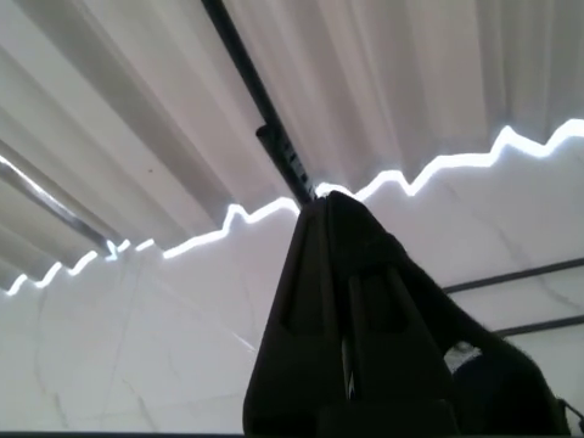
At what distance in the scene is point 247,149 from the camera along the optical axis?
47.35 inches

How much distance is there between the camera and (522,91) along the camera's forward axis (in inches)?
43.42

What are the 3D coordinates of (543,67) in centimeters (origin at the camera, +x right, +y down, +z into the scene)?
(65.8, -39.6, 102.1)

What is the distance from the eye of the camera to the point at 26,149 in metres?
1.189

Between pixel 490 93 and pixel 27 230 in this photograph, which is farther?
pixel 27 230

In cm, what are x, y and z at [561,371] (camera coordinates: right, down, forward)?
(59.9, 33.9, 86.2)

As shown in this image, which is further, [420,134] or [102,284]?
[102,284]

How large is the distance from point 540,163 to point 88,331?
5.316ft

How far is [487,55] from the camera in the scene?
3.312 ft

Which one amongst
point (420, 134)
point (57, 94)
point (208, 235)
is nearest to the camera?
point (57, 94)

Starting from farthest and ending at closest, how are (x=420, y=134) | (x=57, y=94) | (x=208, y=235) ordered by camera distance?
(x=208, y=235) > (x=420, y=134) > (x=57, y=94)

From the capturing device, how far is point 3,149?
122.0 cm

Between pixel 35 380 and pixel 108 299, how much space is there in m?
0.362

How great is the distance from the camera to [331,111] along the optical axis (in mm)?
1126

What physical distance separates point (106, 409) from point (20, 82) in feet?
3.215

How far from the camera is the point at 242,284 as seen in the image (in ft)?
4.309

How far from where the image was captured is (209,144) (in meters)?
1.195

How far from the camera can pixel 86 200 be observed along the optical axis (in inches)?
52.81

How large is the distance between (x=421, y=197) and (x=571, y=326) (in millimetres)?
533

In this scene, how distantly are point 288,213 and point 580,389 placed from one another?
0.926m

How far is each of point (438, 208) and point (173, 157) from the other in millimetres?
834

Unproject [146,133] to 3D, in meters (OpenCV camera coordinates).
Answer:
(-0.419, -0.249, 1.153)
